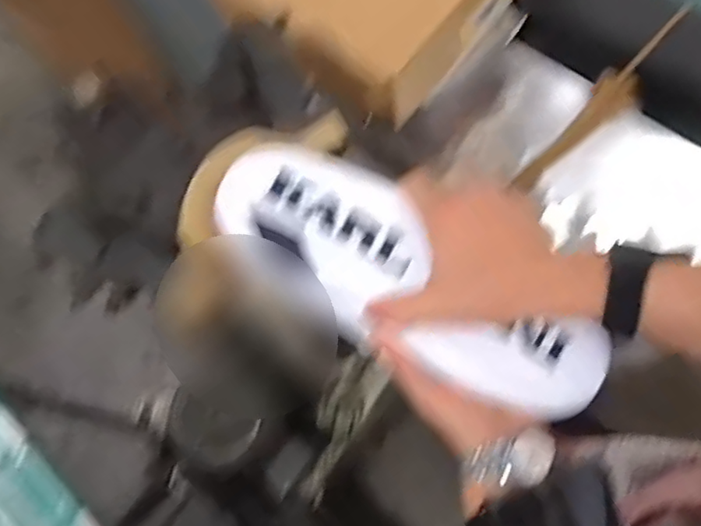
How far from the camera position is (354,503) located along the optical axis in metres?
1.268

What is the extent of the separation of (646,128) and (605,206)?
0.115m

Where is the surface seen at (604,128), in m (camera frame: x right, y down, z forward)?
(0.342, -0.180, 0.813)

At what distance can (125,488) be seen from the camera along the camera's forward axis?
1366mm

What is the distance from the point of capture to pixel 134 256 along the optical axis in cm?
47.1

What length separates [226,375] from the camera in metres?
1.064

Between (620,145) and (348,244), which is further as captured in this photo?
(620,145)

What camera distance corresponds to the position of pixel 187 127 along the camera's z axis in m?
0.514

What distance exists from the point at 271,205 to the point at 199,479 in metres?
0.889

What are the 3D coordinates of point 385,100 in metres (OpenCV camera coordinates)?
(0.039, -0.167, 0.655)

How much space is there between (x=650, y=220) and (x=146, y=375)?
4.050 ft

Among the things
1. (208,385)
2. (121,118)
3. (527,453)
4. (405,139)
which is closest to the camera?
(527,453)

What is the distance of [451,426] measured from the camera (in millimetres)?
429

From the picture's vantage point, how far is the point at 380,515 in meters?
1.278

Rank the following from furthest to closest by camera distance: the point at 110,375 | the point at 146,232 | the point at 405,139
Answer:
the point at 110,375 → the point at 405,139 → the point at 146,232

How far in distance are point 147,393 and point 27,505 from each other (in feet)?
2.780

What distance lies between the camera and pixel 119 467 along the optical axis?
137.5cm

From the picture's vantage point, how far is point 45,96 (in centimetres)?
179.5

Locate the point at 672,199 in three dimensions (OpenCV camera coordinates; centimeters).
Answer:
(43.4, -8.5, 80.3)

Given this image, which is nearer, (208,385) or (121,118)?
(121,118)

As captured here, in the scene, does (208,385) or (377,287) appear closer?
(377,287)

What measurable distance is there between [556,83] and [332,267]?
57.3cm

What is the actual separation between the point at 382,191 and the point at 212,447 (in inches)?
27.88
